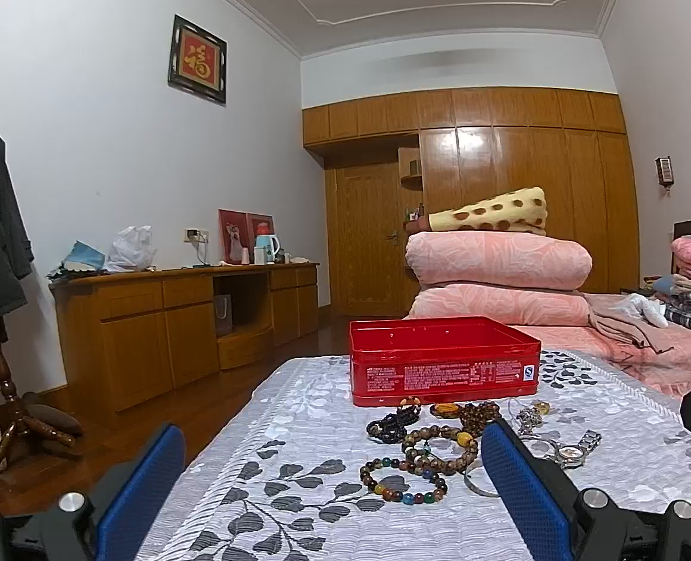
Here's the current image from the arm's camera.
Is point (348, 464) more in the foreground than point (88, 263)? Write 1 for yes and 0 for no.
1
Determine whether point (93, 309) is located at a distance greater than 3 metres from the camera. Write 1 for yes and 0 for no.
0
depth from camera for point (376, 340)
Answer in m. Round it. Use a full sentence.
From the viewpoint of this photo, point (376, 340) is 0.6 metres away.
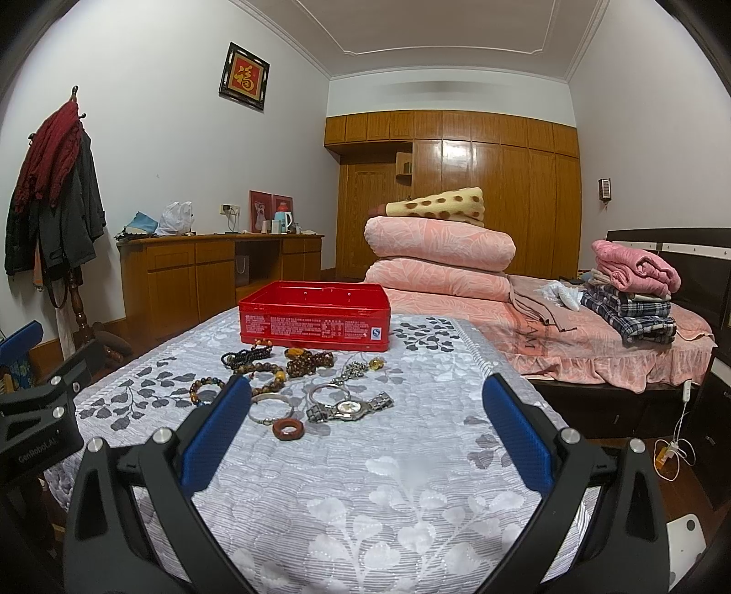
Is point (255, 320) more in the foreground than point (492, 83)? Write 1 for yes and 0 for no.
1
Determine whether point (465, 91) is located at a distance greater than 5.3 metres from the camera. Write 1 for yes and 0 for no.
0
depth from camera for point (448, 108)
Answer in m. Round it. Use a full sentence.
From the viewpoint of this photo, point (448, 108) is 3.0 metres away.
